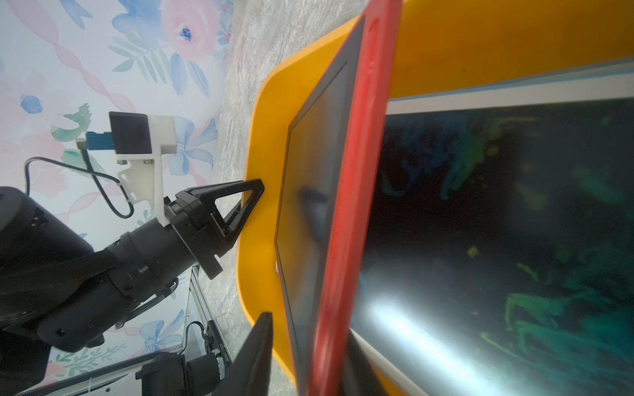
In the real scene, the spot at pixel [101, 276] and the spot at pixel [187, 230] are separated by 80 mm, point to point.
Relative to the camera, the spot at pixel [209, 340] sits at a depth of 532 mm.
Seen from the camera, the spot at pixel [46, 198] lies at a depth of 504 mm.
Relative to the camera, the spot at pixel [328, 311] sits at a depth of 61 mm.
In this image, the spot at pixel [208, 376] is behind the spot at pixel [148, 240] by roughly 247 mm.
